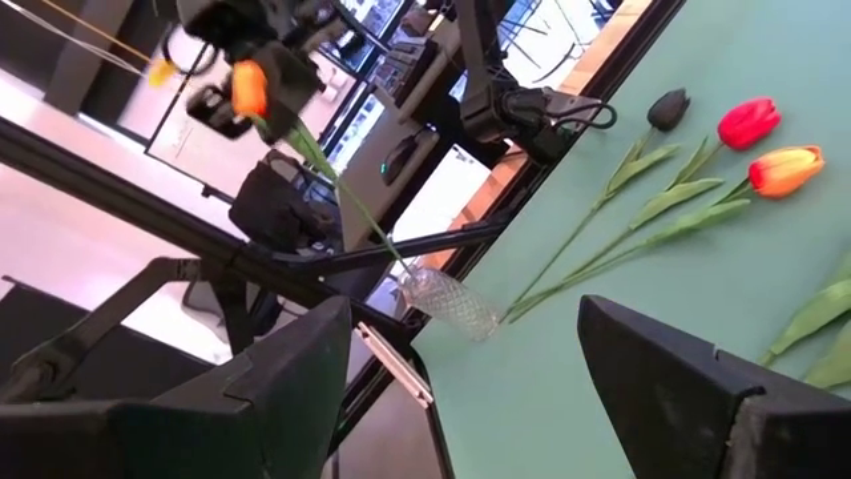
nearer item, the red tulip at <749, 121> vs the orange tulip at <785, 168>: orange tulip
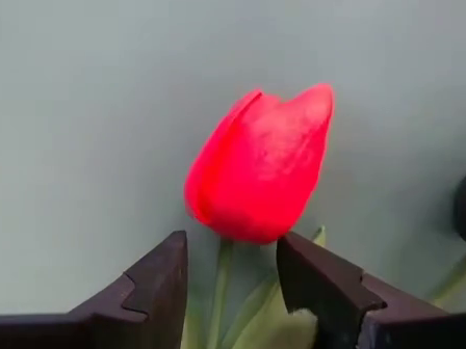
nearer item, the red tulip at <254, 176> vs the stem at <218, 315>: red tulip
